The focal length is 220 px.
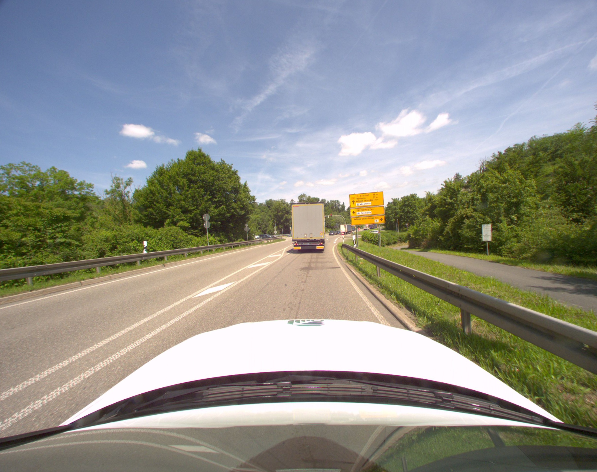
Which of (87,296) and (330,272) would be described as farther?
(330,272)

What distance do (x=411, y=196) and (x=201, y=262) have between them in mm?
76633

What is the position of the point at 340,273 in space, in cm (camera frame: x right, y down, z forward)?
(145, 147, 860)

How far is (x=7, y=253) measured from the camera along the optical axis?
8.60m

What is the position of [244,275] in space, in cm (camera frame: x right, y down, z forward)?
(-223, 153, 858)

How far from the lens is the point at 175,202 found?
2020 cm

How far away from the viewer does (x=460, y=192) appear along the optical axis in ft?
61.1

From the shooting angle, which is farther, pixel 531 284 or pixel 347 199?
pixel 347 199

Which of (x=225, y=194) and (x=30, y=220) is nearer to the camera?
(x=30, y=220)

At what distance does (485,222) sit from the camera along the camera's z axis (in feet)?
47.5

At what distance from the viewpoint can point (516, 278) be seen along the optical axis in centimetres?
651

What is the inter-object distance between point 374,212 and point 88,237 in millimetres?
20895

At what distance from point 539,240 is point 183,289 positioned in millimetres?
15304

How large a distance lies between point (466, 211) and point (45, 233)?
24.8 m

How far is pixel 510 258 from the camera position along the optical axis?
456 inches

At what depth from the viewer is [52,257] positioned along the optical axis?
9.30 meters

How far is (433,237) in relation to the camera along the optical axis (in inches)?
926

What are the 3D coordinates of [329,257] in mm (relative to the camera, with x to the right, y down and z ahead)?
(1729, 1431, 14386)

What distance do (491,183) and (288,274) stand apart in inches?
579

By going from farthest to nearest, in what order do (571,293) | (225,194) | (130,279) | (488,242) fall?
(225,194)
(488,242)
(130,279)
(571,293)

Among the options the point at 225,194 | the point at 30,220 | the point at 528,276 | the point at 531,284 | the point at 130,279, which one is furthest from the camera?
the point at 225,194

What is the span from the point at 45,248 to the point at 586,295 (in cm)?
1776

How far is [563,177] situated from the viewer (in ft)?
98.4
